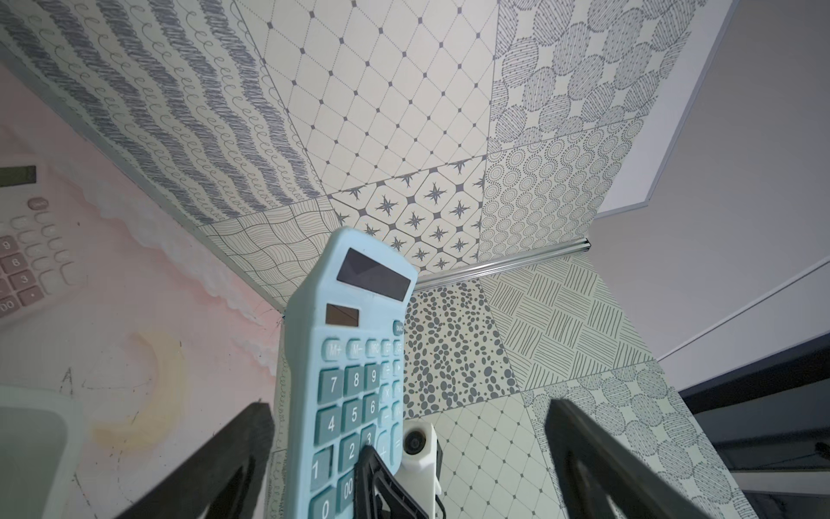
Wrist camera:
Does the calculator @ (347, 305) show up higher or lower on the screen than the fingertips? higher
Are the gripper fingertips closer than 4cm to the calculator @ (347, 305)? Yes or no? no
